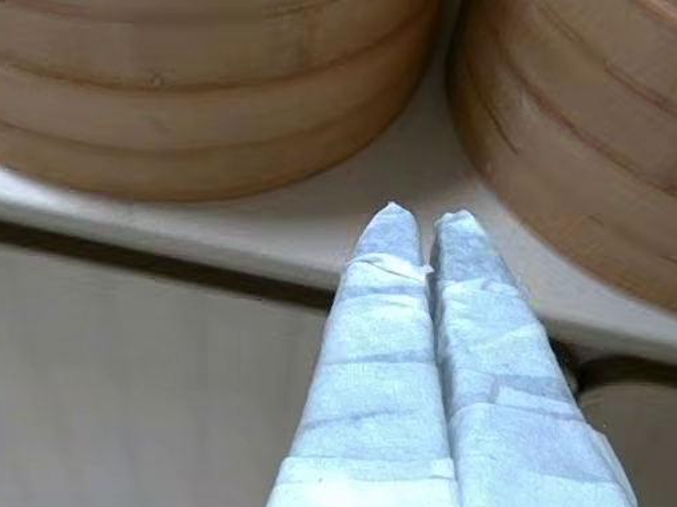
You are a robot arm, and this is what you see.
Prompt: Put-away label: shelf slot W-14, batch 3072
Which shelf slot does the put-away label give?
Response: The label gives shelf slot W-14.

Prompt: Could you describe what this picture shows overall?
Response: Two gripper fingers wrapped in pale, bluish-white tape reach in from the bottom of the view. Ahead of them, two round, light-brown wooden containers with banded sides sit on a pale surface, both cut off by the edges of the photo. Below the surface's edge is a plain greyish panel.

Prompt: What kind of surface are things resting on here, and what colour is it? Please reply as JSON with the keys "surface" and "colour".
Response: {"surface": "flat shelf or countertop with a straight front edge", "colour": "white or off-white"}

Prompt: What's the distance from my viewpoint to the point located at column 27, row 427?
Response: 55.8 cm

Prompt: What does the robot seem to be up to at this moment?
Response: Perhaps approaching the round wooden containers; it's holding nothing visible.

